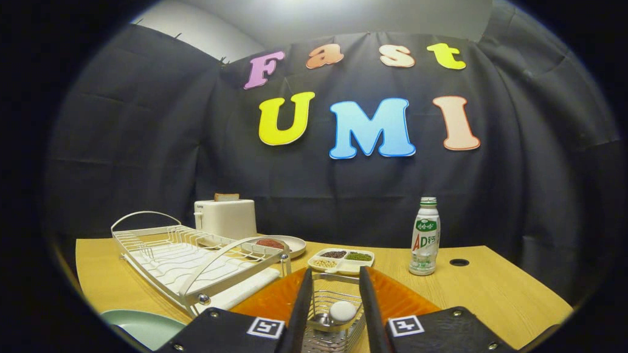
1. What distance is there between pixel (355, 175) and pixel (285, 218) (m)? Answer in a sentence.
The distance is about 0.358 m.
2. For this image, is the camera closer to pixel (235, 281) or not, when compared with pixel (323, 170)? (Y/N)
Y.
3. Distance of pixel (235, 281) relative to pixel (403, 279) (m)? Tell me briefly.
Just about 0.331 m.
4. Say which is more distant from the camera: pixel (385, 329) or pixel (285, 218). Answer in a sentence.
The more distant is pixel (285, 218).
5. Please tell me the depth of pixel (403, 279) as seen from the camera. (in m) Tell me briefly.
About 0.335 m from the camera.
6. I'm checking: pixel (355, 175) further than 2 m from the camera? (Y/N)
N.
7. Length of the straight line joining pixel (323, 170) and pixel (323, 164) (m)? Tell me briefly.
Around 0.026 m.
